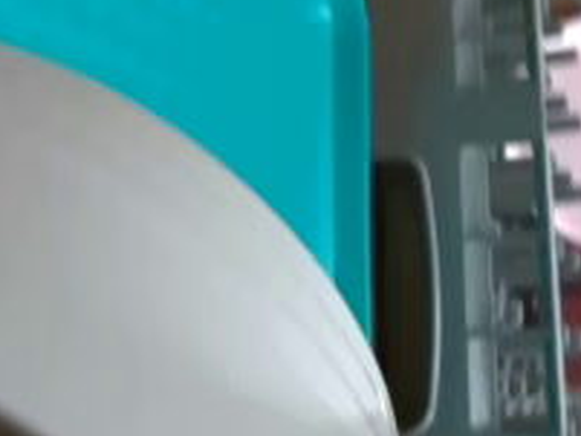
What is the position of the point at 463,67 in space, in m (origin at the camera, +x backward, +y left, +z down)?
(-0.527, -0.100, -0.086)

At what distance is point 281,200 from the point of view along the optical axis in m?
0.433

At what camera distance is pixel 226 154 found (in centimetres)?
39.6

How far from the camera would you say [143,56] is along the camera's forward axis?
0.348 m

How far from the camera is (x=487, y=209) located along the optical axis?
51.1 centimetres

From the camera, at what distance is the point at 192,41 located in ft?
1.243

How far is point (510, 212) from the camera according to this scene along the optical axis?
0.506 metres

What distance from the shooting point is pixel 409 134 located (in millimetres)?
534

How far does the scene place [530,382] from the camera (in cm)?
48.6

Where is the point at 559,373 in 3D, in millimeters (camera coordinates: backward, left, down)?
(-480, -141, 81)

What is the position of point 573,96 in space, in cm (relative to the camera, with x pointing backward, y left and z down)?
(-69.3, -21.7, -9.2)

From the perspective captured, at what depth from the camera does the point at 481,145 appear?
0.516 m
